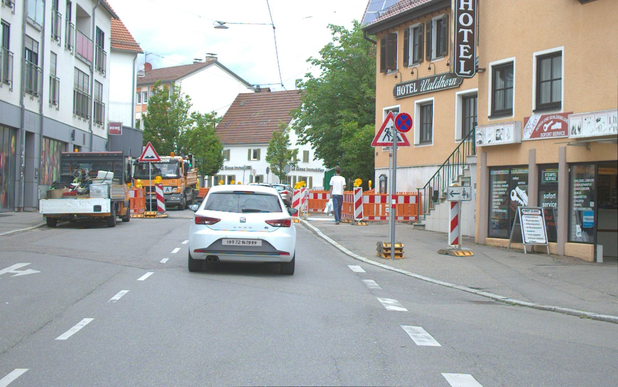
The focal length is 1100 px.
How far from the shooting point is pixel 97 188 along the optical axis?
3423cm

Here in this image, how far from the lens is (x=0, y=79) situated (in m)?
37.2

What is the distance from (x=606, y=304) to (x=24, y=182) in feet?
98.3

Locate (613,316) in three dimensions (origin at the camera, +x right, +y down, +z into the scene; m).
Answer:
(3.80, 1.56, 13.70)

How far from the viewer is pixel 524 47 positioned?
26205 mm

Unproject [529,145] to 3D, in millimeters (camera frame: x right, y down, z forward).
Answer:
(5172, -1020, 25706)

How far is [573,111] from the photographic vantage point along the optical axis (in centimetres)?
2416

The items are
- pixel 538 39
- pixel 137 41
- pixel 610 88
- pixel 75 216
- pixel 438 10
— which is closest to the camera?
pixel 610 88

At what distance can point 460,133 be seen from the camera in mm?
35836

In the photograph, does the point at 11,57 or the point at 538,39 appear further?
the point at 11,57

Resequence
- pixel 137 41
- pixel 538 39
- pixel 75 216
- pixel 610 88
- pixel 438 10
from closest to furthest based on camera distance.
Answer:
pixel 610 88
pixel 538 39
pixel 75 216
pixel 438 10
pixel 137 41

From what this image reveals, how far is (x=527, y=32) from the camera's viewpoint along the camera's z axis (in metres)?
26.0

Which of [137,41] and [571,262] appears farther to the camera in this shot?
[137,41]

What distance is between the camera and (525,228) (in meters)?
24.7

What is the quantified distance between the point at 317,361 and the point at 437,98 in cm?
2877

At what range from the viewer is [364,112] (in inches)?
2085

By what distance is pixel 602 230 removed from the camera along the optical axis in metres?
23.3

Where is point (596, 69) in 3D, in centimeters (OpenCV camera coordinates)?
(614, -252, 2339)

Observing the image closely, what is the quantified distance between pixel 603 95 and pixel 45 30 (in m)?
26.5

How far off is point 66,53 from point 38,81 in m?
5.76

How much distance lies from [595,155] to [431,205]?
1415 cm

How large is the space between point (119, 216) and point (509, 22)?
1266cm

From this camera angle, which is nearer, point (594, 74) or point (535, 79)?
point (594, 74)
